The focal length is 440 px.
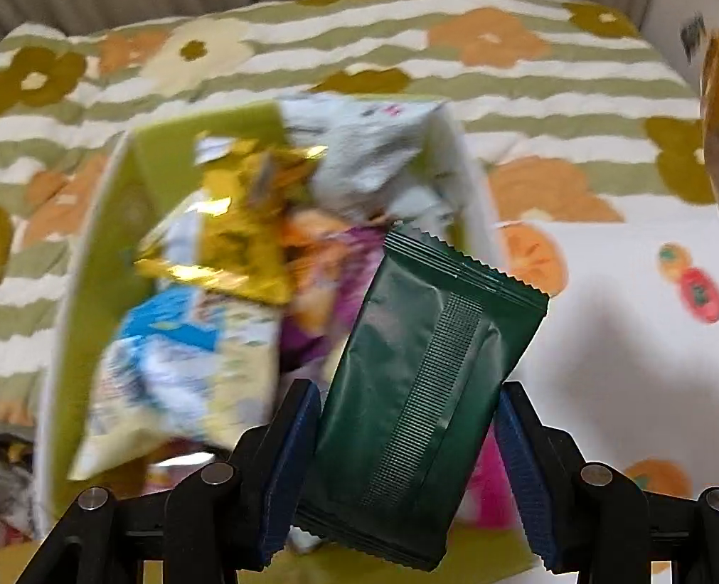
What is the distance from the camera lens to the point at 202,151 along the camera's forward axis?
0.242 m

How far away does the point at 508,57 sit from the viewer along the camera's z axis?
2.521 feet

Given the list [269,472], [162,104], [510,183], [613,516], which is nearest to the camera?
[613,516]

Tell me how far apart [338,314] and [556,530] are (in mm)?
197

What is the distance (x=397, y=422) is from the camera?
4.55 inches

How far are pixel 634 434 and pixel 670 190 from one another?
0.523 metres

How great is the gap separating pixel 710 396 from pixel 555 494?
32.4 cm

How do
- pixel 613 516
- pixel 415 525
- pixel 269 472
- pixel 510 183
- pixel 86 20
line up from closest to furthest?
pixel 613 516 → pixel 269 472 → pixel 415 525 → pixel 510 183 → pixel 86 20

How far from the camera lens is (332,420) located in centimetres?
11.8

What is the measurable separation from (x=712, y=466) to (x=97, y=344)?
1.484ft

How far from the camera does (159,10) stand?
0.989m

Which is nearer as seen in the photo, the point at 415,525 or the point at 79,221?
the point at 415,525

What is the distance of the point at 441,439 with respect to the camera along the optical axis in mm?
113

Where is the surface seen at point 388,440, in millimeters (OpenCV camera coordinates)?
(7, 40, 114)

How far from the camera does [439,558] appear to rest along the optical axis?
0.349ft

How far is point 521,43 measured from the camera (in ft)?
2.598

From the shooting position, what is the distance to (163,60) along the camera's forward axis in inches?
33.23

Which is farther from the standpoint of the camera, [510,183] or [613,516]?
[510,183]

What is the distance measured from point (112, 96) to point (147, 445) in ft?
3.025

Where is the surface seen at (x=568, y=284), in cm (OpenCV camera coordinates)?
(17.4, -0.6, 33.6)

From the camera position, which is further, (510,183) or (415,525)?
(510,183)

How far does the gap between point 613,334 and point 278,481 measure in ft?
1.038

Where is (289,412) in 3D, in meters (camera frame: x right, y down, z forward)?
(-0.018, 0.030, 0.106)
